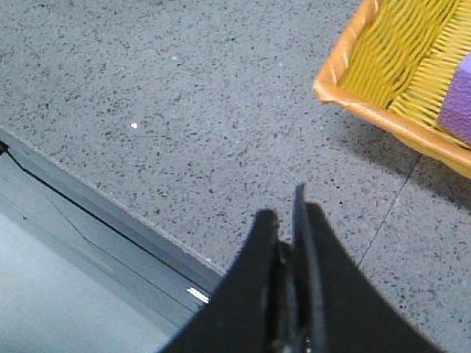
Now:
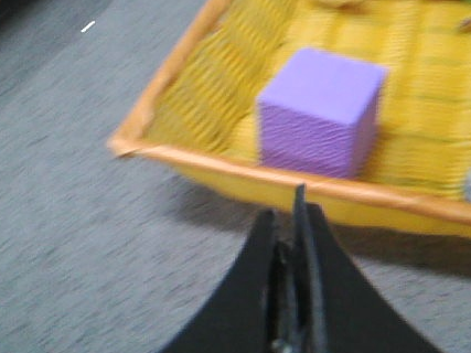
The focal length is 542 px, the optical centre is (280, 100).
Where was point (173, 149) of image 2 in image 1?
[376, 105]
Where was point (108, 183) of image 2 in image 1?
[291, 98]
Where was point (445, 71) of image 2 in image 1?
out of view
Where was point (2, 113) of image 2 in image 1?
[199, 3]
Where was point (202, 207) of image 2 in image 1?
[375, 143]
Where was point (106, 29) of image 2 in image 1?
out of view
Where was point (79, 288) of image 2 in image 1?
[266, 193]
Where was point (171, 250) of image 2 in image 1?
[344, 178]
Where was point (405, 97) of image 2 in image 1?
out of view
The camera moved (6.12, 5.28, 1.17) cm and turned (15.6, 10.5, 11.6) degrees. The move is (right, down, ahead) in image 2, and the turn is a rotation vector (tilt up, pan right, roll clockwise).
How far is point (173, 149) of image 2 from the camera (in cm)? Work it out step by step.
In image 1: (376, 105)
Lens distortion: small
Without the rotation = (376, 105) rotated by (-15.6, -10.5, -11.6) degrees = (292, 245)
Parallax in x = 292 - 173 = 119 px
Pixels from centre = 292 - 280 = 12 px
Depth = (focal length * move right - pixels from centre * move ahead) / parallax = (542 * 6.12 - 12 * 1.17) / 119 = (3317.04 - 14.04) / 119 = 3303 / 119 = 27.8 cm
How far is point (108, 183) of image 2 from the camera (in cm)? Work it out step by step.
In image 1: (291, 98)
Lens distortion: small
Without the rotation = (291, 98) rotated by (-15.6, -10.5, -11.6) degrees = (204, 258)
Parallax in x = 204 - 108 = 96 px
Pixels from centre = 204 - 280 = -76 px
Depth = (focal length * move right - pixels from centre * move ahead) / parallax = (542 * 6.12 - (-76) * 1.17) / 96 = (3317.04 - (-88.92)) / 96 = 3405.96 / 96 = 35.5 cm
